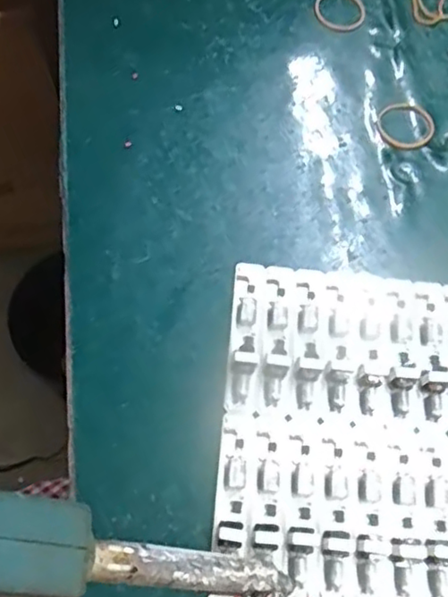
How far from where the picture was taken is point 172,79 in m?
0.354

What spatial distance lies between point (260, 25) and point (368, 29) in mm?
65

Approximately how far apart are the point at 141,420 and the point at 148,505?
37mm

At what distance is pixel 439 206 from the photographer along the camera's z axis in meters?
0.337

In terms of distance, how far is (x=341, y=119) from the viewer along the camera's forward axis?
13.75 inches

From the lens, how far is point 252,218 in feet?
1.081

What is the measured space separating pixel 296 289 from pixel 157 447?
10.1 cm

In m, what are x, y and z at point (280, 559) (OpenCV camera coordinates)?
(0.024, 0.110, 0.267)

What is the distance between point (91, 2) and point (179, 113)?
0.092 meters

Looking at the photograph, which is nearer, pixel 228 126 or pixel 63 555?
pixel 63 555

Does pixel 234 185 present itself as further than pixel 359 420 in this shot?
Yes

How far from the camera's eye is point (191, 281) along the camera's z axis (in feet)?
1.028

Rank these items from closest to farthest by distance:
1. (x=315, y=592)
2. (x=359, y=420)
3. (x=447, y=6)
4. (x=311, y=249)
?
(x=315, y=592), (x=359, y=420), (x=311, y=249), (x=447, y=6)

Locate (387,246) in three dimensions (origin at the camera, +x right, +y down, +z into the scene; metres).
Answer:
(0.085, -0.027, 0.327)

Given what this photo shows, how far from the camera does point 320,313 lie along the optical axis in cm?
30.9

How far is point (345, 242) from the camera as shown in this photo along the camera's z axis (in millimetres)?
325

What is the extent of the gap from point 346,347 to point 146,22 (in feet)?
0.722

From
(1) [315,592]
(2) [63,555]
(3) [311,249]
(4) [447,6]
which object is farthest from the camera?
(4) [447,6]

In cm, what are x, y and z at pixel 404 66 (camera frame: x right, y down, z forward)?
(10.6, -13.6, 37.0)

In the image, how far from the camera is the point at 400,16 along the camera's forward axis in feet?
1.255

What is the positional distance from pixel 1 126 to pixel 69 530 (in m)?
0.705

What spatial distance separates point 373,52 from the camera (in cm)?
37.1

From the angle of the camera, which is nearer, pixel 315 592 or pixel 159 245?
pixel 315 592
